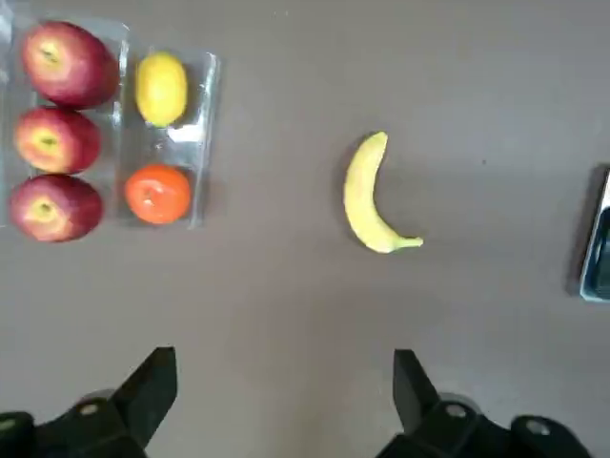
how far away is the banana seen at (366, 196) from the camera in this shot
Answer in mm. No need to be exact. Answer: Roughly 491 millimeters
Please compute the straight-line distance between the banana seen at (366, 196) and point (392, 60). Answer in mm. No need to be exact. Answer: Roughly 178 millimeters
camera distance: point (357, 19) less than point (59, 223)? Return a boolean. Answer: False
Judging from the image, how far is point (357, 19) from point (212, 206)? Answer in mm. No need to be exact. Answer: Roughly 309 millimeters
